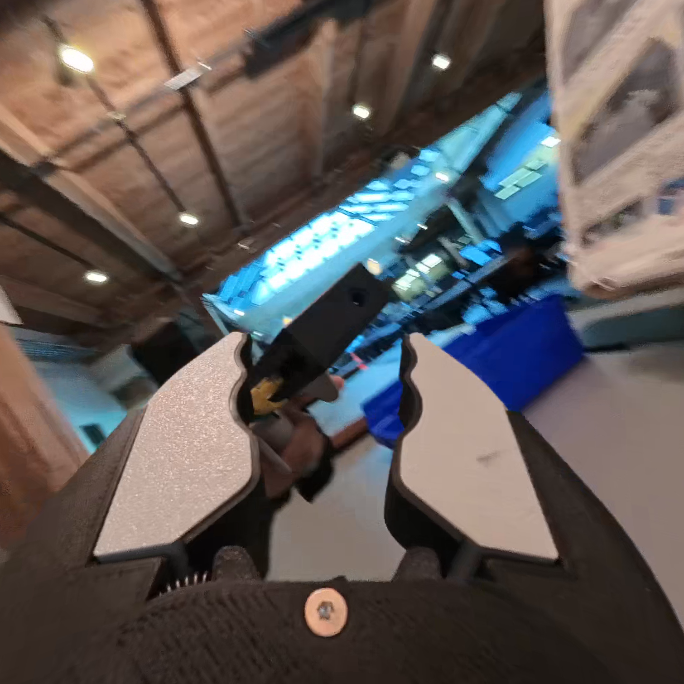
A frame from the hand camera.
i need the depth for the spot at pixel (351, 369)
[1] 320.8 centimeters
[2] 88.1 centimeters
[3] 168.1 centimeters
1
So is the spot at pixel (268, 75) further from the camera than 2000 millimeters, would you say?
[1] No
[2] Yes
2
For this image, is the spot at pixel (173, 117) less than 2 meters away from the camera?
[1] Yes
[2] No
2
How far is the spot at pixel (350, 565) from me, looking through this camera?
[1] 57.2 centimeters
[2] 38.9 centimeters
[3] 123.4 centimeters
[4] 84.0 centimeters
2
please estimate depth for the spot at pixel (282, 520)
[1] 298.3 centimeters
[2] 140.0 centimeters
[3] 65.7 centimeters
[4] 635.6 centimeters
3
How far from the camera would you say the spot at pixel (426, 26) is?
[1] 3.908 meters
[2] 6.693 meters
1
